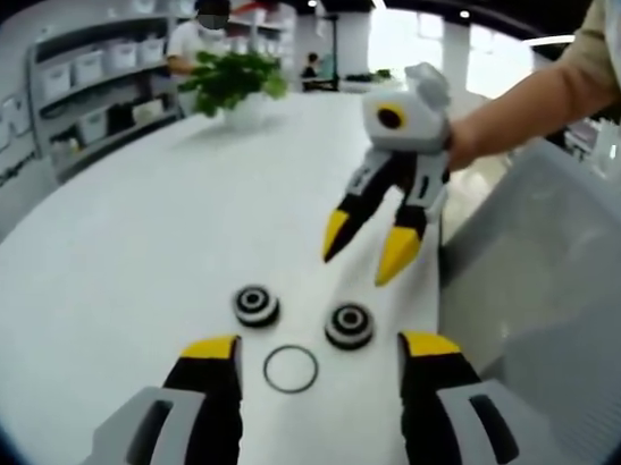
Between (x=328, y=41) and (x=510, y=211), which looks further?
(x=328, y=41)

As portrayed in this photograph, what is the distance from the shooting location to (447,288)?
0.845 ft

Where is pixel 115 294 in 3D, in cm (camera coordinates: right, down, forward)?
(-24.6, 8.0, 22.3)

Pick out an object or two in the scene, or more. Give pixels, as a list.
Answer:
- ring (267, 368)

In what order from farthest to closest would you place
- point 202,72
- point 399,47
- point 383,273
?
point 399,47
point 202,72
point 383,273

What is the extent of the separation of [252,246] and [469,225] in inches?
10.53

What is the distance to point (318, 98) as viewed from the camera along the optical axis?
1.27m

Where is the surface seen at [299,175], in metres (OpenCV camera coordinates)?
(-0.021, -0.106, 0.440)

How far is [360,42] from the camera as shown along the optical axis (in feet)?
12.00

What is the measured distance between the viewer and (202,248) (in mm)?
288

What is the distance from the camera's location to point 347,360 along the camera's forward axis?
0.18 metres

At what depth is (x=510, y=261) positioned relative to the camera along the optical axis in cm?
18.1

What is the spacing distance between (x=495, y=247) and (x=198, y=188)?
0.48 meters

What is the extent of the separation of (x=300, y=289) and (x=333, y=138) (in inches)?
19.16

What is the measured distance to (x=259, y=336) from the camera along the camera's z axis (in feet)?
0.65

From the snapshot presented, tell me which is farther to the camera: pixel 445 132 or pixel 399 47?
pixel 399 47

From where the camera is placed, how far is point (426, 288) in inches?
9.08

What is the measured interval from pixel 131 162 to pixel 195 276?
25.54 inches
